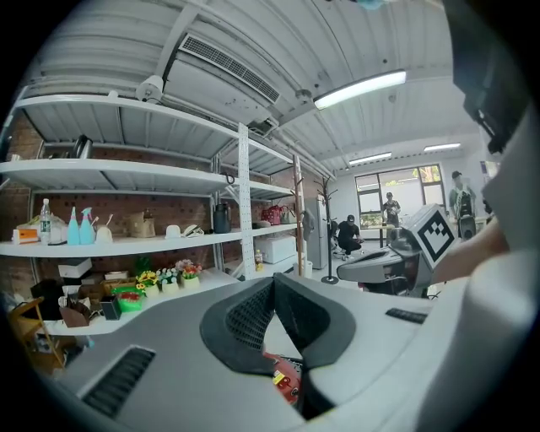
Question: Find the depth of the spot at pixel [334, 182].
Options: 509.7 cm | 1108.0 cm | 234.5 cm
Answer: 509.7 cm

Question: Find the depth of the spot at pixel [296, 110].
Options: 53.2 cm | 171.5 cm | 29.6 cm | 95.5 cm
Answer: 171.5 cm

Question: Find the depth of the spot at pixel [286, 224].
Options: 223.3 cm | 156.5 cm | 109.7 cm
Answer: 156.5 cm

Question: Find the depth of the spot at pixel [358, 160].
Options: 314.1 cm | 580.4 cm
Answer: 314.1 cm

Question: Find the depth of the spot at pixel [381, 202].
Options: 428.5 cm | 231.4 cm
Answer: 428.5 cm

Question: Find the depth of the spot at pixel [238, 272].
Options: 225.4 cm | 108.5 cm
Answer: 108.5 cm

